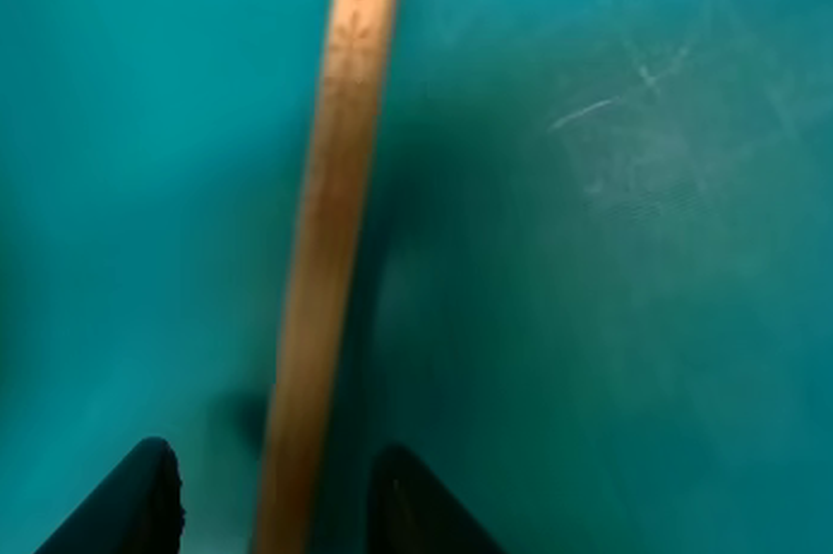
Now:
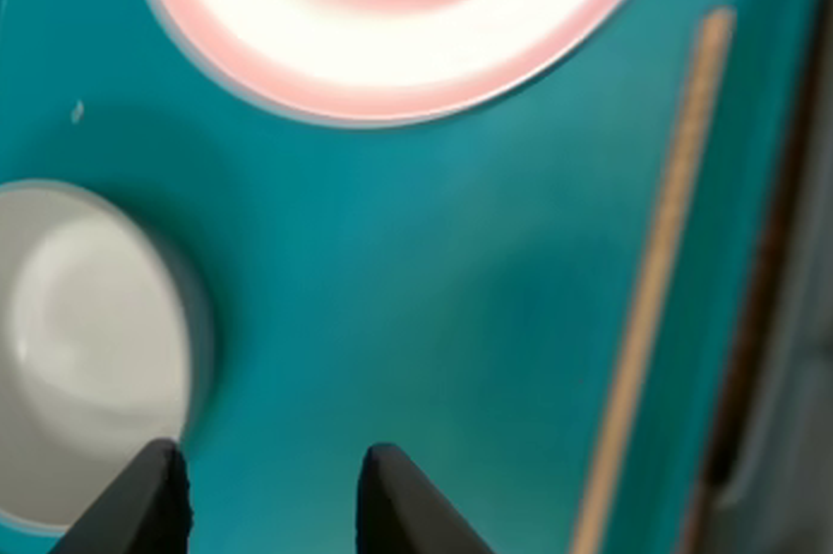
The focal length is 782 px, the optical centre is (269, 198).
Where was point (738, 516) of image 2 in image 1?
out of view
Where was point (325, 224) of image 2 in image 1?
[253, 158]
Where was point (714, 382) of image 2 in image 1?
out of view
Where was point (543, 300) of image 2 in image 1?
[774, 425]
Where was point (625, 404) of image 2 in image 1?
out of view
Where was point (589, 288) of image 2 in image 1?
out of view
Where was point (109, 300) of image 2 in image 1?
out of view
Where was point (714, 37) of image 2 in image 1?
out of view
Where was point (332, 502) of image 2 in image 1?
out of view
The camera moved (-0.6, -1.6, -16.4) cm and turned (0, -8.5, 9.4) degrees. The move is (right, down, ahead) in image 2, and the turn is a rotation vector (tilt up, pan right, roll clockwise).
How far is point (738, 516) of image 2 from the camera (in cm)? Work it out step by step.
Match in image 1: out of view, so can't triangulate
Depth ~ 20.9 cm
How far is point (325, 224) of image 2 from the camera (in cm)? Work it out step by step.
Match in image 1: (253, 158)
Lens distortion: small
Without the rotation = (253, 158) rotated by (0, 8.5, -9.4) degrees = (363, 151)
Disparity in y = 151 - 224 = -73 px
Pixels from centre = 151 - 198 = -47 px
Depth = (focal length * move down - pixels from centre * move ahead) / disparity = (782 * (-1.6) - (-47) * (-16.4)) / (-73) = (-1251.2 - 770.8) / (-73) = -2022 / (-73) = 27.7 cm
